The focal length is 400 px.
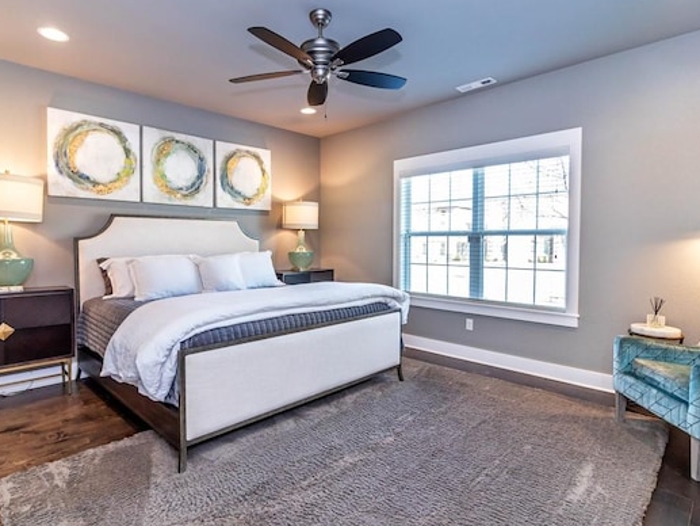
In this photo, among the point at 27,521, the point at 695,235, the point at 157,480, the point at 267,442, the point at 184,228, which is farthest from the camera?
the point at 184,228

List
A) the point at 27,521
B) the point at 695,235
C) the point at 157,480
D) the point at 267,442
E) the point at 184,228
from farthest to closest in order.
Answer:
1. the point at 184,228
2. the point at 695,235
3. the point at 267,442
4. the point at 157,480
5. the point at 27,521

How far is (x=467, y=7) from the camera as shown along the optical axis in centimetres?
252

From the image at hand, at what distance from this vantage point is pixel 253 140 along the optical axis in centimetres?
484

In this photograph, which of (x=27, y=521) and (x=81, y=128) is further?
(x=81, y=128)

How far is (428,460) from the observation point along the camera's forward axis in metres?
2.26

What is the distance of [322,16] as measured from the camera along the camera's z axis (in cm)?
249

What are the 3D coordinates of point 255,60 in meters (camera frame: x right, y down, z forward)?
(-0.78, -1.64, 3.14)

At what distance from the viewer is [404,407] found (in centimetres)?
297

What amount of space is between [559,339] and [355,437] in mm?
2168

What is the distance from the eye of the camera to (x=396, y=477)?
2.09 metres

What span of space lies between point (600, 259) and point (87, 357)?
441cm

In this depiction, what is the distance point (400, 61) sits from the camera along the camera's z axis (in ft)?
10.6

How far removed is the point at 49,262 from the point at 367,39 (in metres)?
3.24

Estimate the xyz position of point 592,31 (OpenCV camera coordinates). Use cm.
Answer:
(171, -164, 287)

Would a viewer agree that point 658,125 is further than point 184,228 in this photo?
No

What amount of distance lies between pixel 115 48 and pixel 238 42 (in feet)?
3.15

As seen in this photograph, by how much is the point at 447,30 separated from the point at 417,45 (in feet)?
0.85

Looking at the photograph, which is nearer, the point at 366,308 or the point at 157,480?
the point at 157,480

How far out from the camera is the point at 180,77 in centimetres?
346

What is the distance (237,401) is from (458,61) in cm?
309

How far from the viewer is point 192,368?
207 cm

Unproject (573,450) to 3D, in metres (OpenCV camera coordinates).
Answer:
(1.29, 1.09, 2.39)
